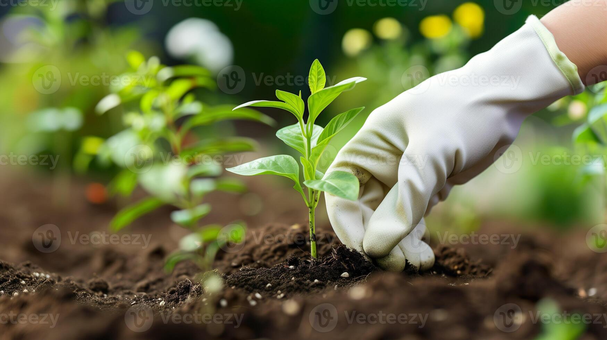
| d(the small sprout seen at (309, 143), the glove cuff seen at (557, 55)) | 173 mm |
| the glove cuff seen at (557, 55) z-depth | 392 mm |
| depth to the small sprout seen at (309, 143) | 396 mm |
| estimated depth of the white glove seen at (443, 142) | 389 mm |
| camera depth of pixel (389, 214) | 395 mm |
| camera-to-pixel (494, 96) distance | 395 mm |
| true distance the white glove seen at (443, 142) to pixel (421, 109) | 27 mm |
